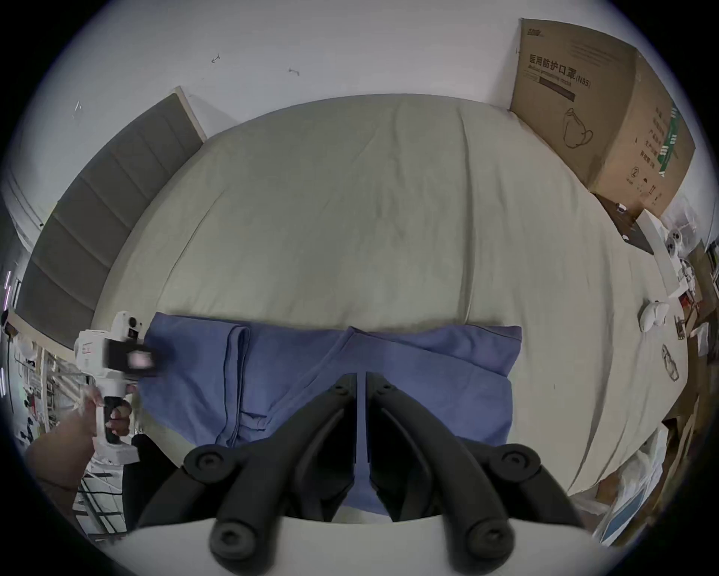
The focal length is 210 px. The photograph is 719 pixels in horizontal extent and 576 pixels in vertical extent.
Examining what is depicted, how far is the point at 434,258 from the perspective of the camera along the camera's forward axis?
241 mm

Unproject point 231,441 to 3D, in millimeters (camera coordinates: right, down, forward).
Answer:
(-137, 164, 162)

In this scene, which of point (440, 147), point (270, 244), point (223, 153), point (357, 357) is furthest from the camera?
point (223, 153)

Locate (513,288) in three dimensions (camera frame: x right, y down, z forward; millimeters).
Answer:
(183, 1, 211)

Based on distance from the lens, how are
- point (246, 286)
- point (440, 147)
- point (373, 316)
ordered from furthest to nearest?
point (440, 147) > point (246, 286) > point (373, 316)

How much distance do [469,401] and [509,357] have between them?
0.058 m

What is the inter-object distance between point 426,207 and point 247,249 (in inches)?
10.65

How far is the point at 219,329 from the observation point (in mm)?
220

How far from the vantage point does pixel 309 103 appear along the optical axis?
65.9 centimetres

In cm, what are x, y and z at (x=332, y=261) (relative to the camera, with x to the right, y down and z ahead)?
(-3.3, -3.2, 25.7)

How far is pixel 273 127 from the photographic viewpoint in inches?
21.81

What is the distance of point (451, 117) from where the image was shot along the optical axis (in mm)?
450

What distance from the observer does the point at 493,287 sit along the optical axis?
21.5 centimetres

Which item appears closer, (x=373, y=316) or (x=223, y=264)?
(x=373, y=316)

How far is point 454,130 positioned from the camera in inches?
15.80

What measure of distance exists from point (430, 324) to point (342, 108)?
2.410 ft

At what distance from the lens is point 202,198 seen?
0.400 metres

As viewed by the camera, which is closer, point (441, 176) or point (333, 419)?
point (333, 419)

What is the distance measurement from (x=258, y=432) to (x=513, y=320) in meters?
0.298

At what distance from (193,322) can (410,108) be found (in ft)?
2.506

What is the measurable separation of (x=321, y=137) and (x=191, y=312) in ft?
1.559

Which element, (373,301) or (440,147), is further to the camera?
(440,147)

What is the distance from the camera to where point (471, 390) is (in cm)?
16.7
